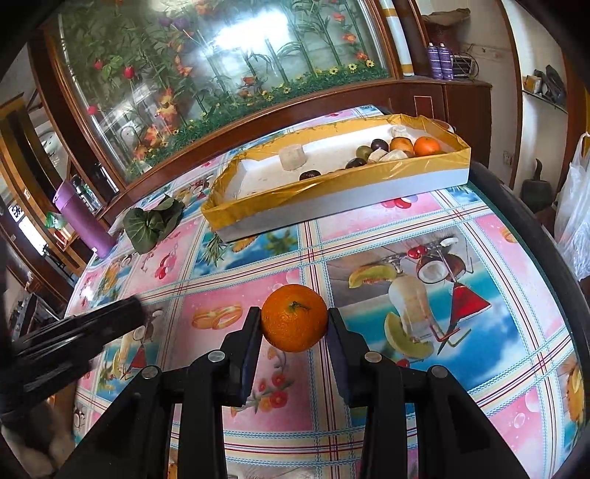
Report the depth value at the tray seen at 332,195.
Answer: About 19.8 cm
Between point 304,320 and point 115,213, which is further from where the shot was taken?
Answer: Point 115,213
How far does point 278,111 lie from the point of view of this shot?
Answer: About 94.8 cm
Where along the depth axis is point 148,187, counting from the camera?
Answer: About 115.8 cm
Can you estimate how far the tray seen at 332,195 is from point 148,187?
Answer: About 138.1 cm
